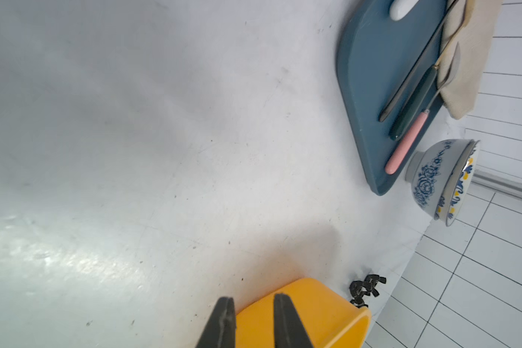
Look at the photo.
Question: Give me the in-plane correction for aiming the gripper at the dark-blue tray seen at (x=376, y=66). Give it in mm. Format: JSON Positive means left and down.
Answer: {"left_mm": -115, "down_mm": -59}

Question: Give me the in-plane correction for aiming the gripper at the box seen at (x=323, y=322). Give it in mm. Format: JSON Positive means left and down.
Answer: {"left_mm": -65, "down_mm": 114}

Question: If the end effector travels 70 mm straight along where it's pointed, does it stop short of the dark-blue tray seen at (x=376, y=66)? Format: JSON
Answer: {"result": true}

Question: Operator check: the patterned bowl seen at (x=440, y=179) left or right of TCP? Format: JSON
Answer: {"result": "right"}

Question: How much does the wrist need to advance for the fingertips to be even with the patterned bowl seen at (x=440, y=179) (mm)? Format: JSON
Answer: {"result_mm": 218}

Question: How far ahead of the fingertips, along the approach axis, is the box seen at (x=323, y=322) (mm)? Format: JSON
Answer: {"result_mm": 65}

